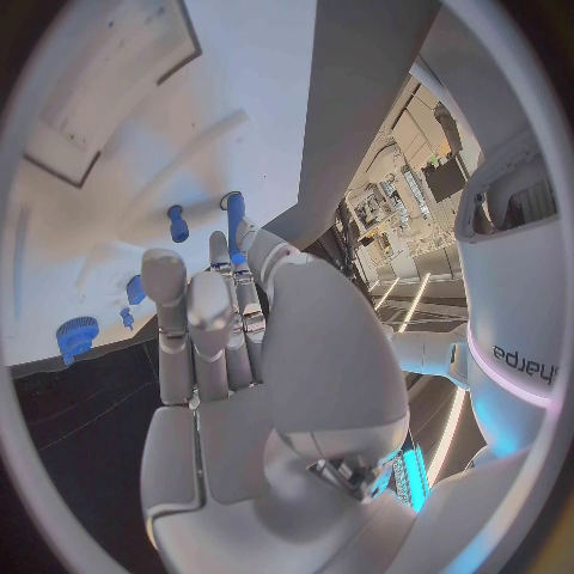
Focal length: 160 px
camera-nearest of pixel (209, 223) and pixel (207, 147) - pixel (207, 147)
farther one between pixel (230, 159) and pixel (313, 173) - pixel (313, 173)
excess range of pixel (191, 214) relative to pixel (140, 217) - 3.7cm
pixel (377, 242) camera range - 270.4cm
